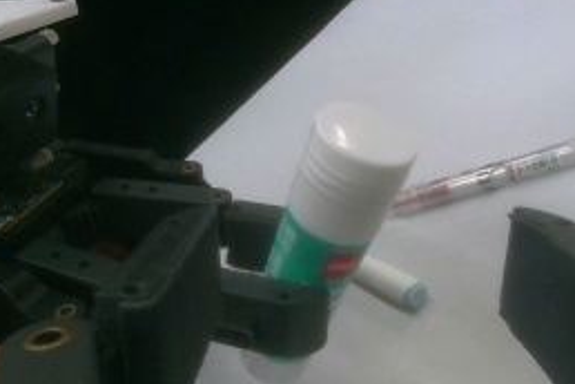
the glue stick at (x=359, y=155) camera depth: 10.7 centimeters
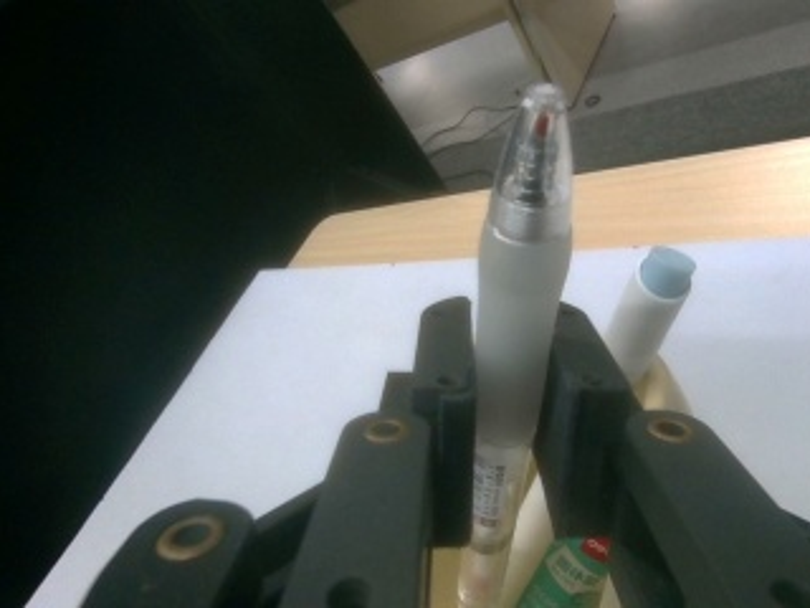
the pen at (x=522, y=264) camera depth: 7.3 centimeters
